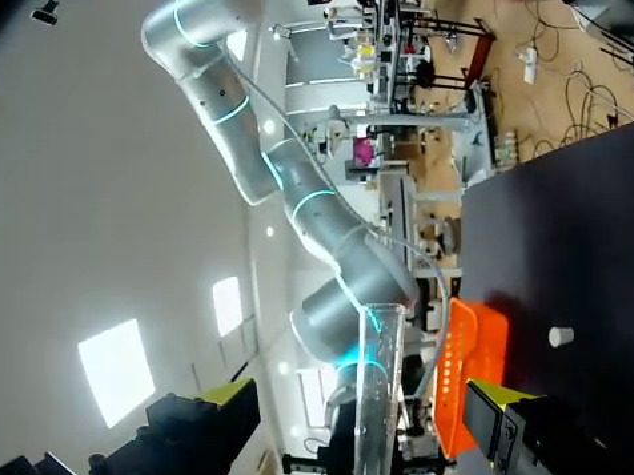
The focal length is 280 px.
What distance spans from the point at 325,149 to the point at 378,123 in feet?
1.613

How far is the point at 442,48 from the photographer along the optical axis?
2597 mm

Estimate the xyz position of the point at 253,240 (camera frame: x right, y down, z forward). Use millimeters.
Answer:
(-897, 23, 3955)

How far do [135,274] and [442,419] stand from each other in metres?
2.136

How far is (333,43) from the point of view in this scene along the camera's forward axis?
16.602 feet

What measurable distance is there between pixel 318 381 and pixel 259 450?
225.3cm

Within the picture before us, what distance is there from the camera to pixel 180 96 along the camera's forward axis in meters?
2.311

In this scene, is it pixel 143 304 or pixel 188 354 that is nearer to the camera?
pixel 143 304

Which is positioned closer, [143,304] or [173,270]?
[143,304]

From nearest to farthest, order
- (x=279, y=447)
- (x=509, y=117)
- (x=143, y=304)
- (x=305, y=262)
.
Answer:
(x=509, y=117), (x=143, y=304), (x=279, y=447), (x=305, y=262)

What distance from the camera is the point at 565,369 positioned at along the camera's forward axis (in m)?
0.202

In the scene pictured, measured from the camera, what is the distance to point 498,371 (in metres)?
0.353

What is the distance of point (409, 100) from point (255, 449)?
607.7 centimetres

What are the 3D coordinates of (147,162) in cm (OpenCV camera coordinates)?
(-140.4, -65.4, 197.4)

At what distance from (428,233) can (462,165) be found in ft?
5.595

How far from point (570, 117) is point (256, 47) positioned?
4.609 metres

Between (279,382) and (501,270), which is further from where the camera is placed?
(279,382)

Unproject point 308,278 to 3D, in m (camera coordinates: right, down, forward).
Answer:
(-0.169, 0.784, 5.375)

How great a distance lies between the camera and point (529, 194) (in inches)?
12.30

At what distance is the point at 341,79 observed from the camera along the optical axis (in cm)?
517.4

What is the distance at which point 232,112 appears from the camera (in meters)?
0.462

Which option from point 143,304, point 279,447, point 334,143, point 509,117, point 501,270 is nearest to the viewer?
point 501,270

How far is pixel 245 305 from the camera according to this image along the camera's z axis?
146.35 inches
